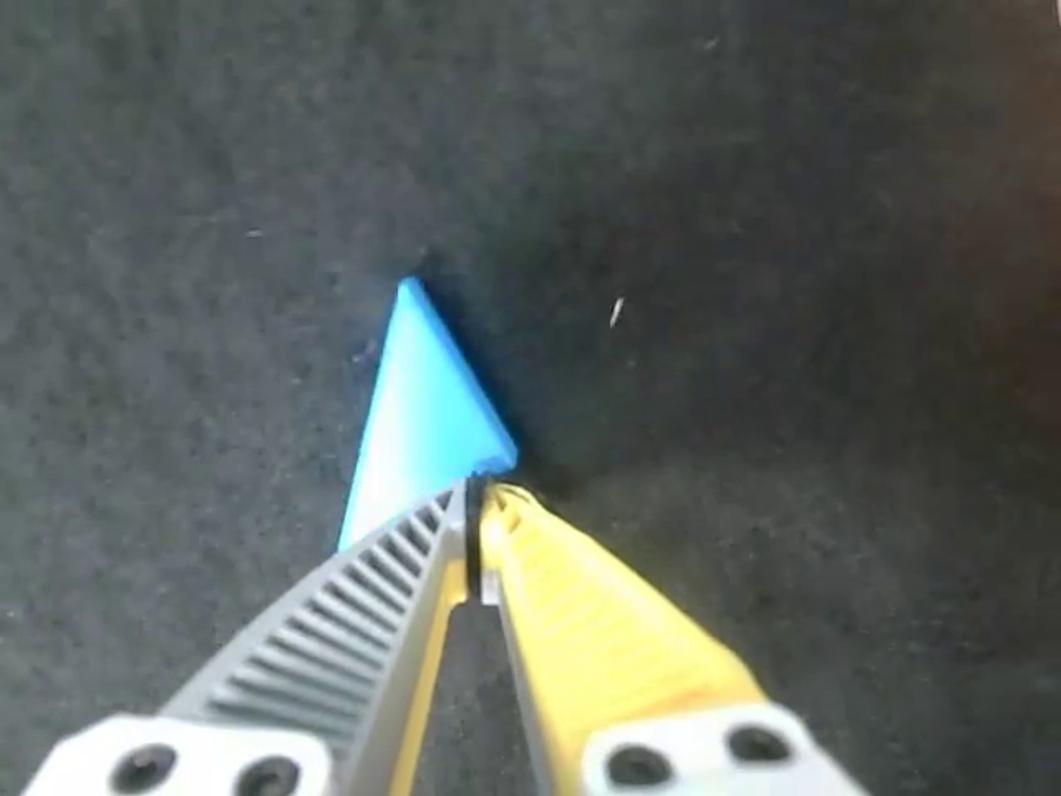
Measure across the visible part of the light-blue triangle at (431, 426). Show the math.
True size ≈ 2.4 cm
Opposite edges: (368, 412), (514, 445)
Apparent size = √((514 − 368)² + (445 − 412)²) = 150 px
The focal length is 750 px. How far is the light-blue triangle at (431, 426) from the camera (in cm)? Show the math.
Distance = focal length × true size ÷ apparent size = 750 × 2.4 ÷ 150 = 12.0 cm
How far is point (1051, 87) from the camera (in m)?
0.104
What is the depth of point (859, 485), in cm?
12.5
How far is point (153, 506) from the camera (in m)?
0.135
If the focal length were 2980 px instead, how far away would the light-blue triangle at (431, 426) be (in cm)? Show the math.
Distance = focal length × true size ÷ apparent size = 2980 × 2.4 ÷ 150 = 47.7 cm
